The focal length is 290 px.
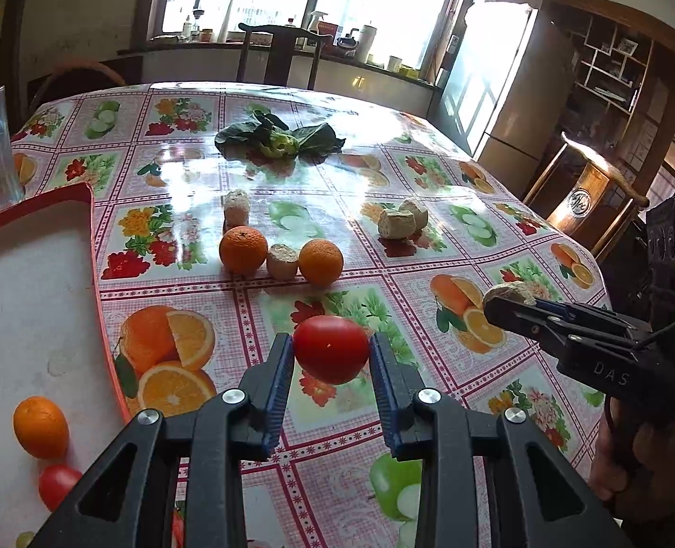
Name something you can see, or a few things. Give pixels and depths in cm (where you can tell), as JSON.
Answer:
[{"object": "tomato", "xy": [331, 349], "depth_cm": 11.2}, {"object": "red tray", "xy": [23, 263]}]

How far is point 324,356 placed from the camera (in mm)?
112

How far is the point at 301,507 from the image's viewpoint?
0.371ft

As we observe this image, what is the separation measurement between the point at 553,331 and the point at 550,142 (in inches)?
75.32

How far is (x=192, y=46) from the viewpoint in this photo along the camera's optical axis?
3.259 ft

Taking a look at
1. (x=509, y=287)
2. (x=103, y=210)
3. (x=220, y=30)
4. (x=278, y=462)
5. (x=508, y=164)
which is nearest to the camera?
(x=278, y=462)

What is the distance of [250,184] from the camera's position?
298mm

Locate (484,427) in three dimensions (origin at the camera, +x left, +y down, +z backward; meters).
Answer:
(-0.041, 0.043, -0.066)

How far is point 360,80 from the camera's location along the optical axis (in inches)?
56.01

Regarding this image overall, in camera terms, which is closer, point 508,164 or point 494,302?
point 494,302

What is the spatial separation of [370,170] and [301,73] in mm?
1247

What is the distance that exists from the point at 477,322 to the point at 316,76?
5.144 feet

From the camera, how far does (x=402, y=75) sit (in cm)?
144.1

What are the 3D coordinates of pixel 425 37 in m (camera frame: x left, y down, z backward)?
(-0.576, -1.508, -1.347)

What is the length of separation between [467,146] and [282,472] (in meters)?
1.69

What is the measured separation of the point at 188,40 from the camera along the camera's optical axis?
99.1 cm

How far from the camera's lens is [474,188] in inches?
18.38

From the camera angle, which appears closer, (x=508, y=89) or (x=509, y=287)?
(x=509, y=287)
